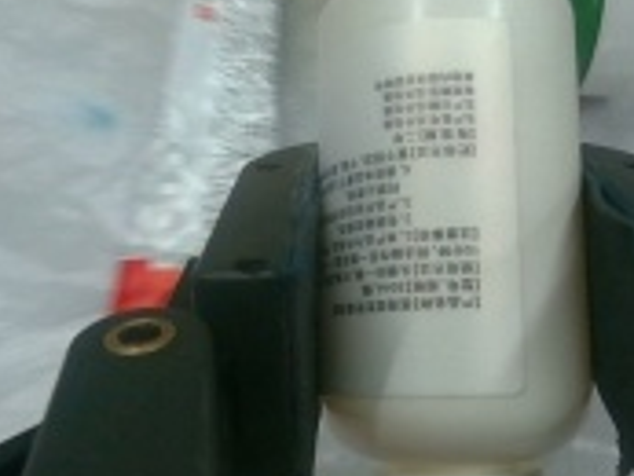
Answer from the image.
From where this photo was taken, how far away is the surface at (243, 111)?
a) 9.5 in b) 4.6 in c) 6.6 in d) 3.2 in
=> c
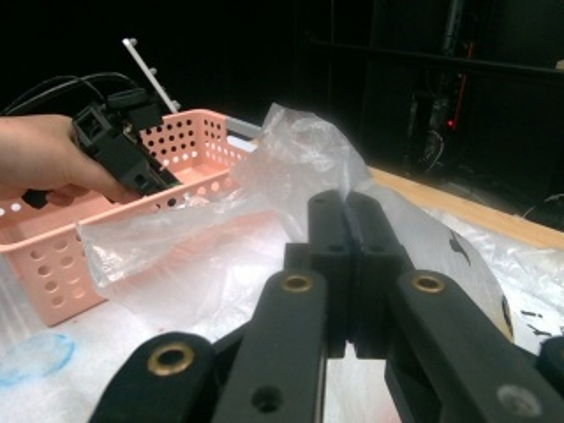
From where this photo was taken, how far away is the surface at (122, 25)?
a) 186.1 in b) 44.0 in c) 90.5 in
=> b
